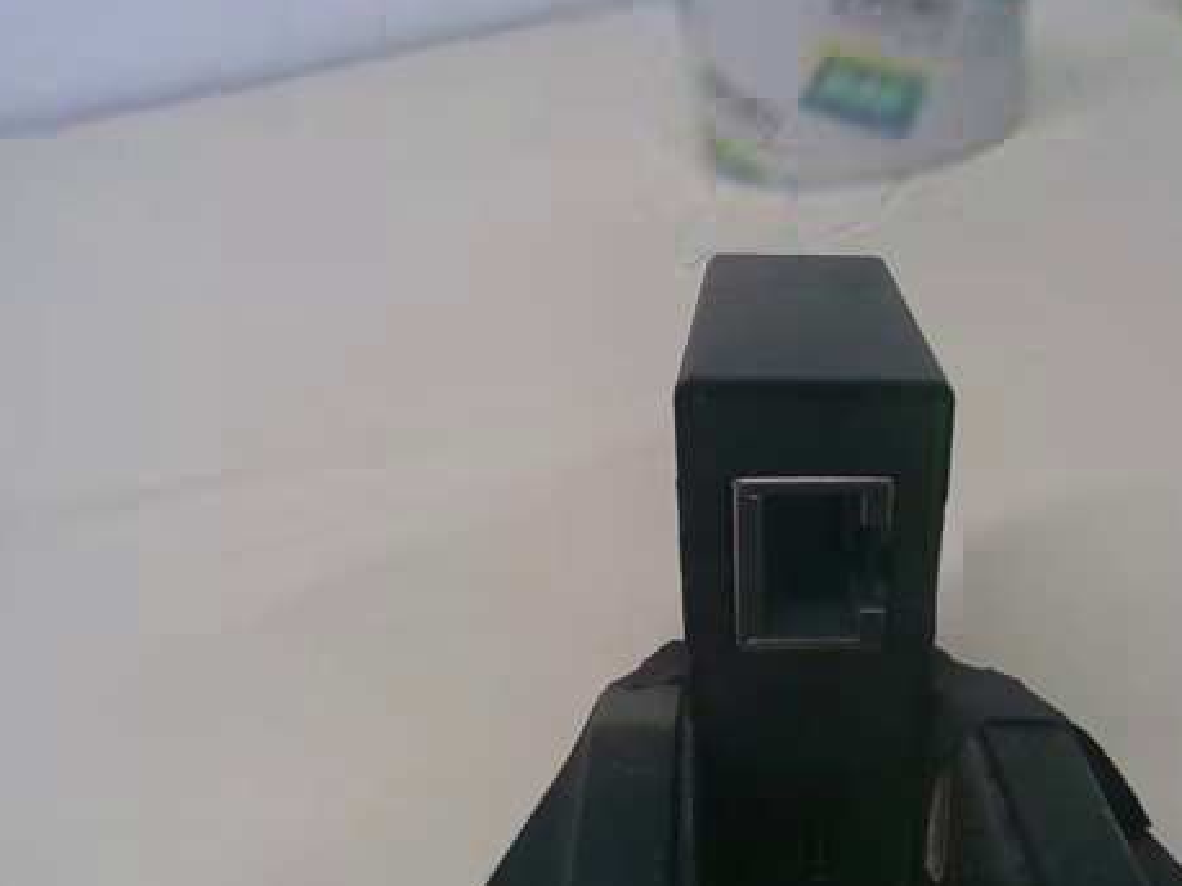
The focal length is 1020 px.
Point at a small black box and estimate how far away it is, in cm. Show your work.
Location: (815, 405)
Opposite edges: (686, 612), (933, 612)
Size in pixels = 933 - 686 = 247 px
Actual size ≈ 1.9 cm
Distance from the camera = focal length · actual size / size in pixels = 1020 · 1.9 / 247 = 7.8 cm
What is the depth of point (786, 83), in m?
0.27
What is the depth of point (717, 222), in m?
0.27
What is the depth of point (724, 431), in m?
0.08
